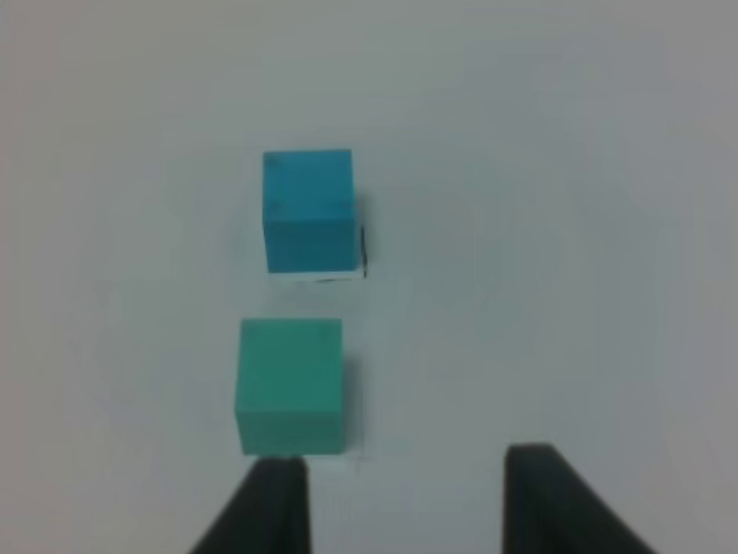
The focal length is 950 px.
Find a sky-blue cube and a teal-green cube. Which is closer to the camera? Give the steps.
Sky-blue cube: pixel (308, 207), depth ~ 41.2 cm
Teal-green cube: pixel (288, 382), depth ~ 36.3 cm
Comparison: 36.3 < 41.2
Answer: teal-green cube
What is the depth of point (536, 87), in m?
0.525
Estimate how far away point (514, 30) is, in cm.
55.4
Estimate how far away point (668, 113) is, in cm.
51.4
